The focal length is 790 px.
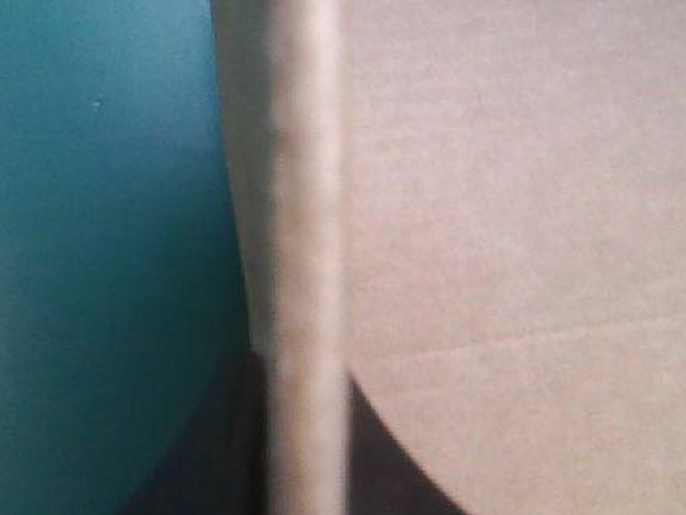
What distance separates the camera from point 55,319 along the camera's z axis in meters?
0.204

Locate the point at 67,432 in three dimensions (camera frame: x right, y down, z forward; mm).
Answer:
(-72, 46, 207)

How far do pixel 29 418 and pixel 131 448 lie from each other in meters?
0.028

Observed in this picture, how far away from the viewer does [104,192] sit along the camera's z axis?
204 mm

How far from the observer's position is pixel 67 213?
0.202 metres

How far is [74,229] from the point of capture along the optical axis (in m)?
0.203

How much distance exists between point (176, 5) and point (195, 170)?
44 millimetres

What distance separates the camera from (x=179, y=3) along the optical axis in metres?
0.203

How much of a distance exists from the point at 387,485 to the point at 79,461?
148 millimetres

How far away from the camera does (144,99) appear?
203 mm

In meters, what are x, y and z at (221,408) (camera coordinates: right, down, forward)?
(-0.015, 0.019, 0.098)

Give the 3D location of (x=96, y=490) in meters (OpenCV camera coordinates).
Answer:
(-0.065, 0.061, 0.209)

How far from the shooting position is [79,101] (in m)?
0.200

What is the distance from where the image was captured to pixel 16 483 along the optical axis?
206mm

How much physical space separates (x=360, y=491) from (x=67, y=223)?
0.478ft

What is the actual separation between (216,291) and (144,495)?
0.430 feet

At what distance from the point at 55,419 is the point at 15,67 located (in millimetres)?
93

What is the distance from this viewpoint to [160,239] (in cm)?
20.7
